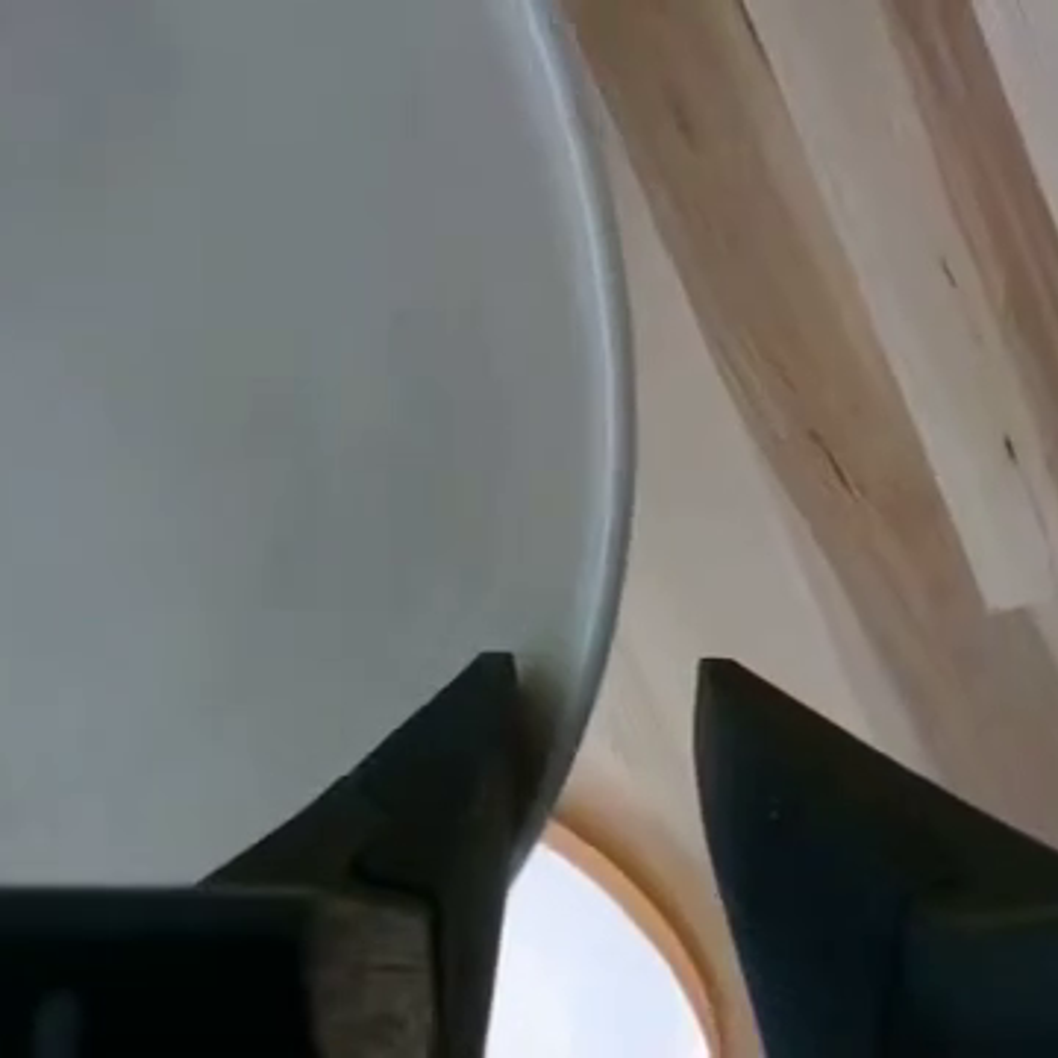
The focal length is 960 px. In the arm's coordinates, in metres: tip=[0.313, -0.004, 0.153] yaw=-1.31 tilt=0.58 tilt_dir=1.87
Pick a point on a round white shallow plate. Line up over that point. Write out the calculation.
Round white shallow plate: at (107, 386)
Where the gripper would land: (622, 703)
Offset right in the picture ≈ -0.086 m
Offset up in the picture ≈ 0.027 m
Picture right, in the arm's axes = (cos(yaw), sin(yaw)) = (cos(-1.31), sin(-1.31)) = (0.258, -0.966)
Picture up, in the arm's axes = (-sin(yaw), cos(yaw)) = (0.966, 0.258)
Move = offset right × picture right + offset up × picture up = -0.086 × (0.258, -0.966) + 0.027 × (0.966, 0.258) = (0.004, 0.090) m
Target = tip + move = (0.313, -0.004) + (0.004, 0.090) = (0.317, 0.086) m
Distance to move = √(0.004² + 0.090²) = 0.090 m
Lined up before the move (within 0.02 m)? 0.090 ≥ 0.02, so no
